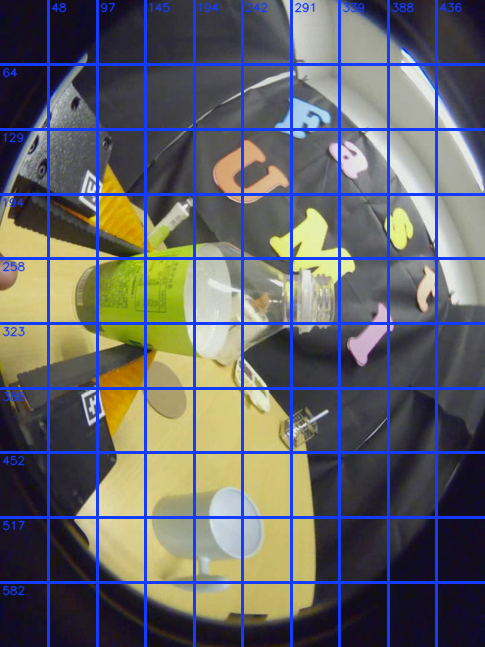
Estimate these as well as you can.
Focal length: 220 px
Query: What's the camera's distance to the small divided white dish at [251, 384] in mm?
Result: Roughly 636 millimetres.
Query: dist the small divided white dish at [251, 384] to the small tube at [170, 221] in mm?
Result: Somewhere around 555 millimetres.
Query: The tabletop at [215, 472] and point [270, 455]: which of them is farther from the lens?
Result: My answer is point [270, 455].
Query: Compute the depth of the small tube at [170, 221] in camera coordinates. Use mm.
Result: Roughly 547 millimetres from the viewpoint.
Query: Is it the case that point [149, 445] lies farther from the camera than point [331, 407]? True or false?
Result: false
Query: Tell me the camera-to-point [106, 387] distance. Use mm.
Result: Maybe 79 millimetres.
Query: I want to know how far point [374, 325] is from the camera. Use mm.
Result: It's 784 millimetres away.
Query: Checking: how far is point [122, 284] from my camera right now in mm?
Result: It's 100 millimetres away.
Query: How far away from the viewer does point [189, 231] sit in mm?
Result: Roughly 797 millimetres from the viewpoint.
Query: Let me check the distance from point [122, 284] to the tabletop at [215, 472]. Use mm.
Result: It comes to 317 millimetres.
